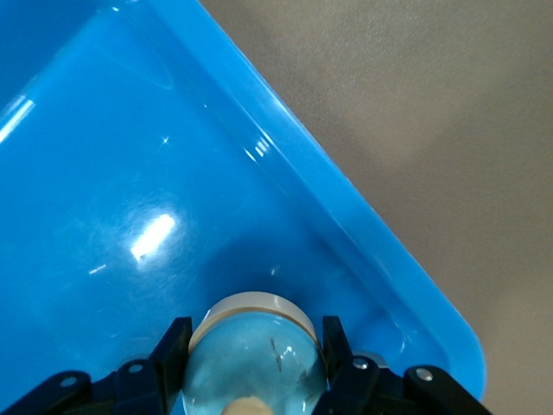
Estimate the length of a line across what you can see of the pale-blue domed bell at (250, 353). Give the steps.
Actual span ≈ 5.5 cm
Edge pixels: (188, 353), (322, 353)
Span in pixels = 322 - 188 = 134 px
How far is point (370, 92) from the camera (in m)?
0.15
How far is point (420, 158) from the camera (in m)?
0.16
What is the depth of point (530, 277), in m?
0.16
